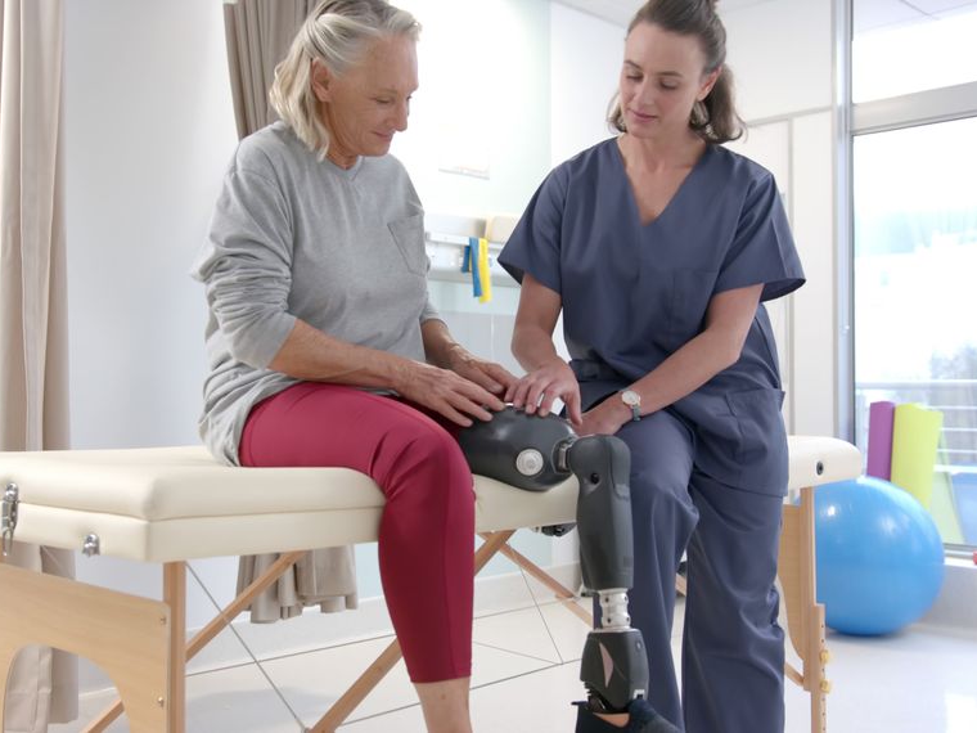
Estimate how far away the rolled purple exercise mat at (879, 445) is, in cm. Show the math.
Edges: (883, 400), (878, 478)
True span ≈ 28.0 cm
Span in pixels = √((883 − 878)² + (478 − 400)²) = 78 px
Focal length ≈ 1110 px
Distance from the camera = focal length × true span ÷ span in pixels = 1110 × 28.0 ÷ 78 = 398.5 cm
